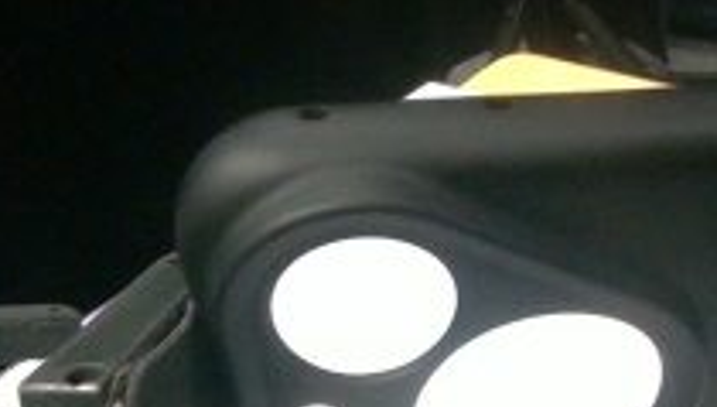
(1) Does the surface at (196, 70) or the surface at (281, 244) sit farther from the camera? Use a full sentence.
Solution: As for the surface at (196, 70) and the surface at (281, 244), the farther away is the surface at (196, 70).
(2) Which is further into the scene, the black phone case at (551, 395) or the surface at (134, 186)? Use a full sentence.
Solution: Seen from the camera, of the black phone case at (551, 395) and the surface at (134, 186) the further one is the surface at (134, 186).
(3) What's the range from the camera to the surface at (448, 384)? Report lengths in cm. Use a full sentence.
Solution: Seen from the camera, the surface at (448, 384) lies at a depth of 8.0 centimetres.
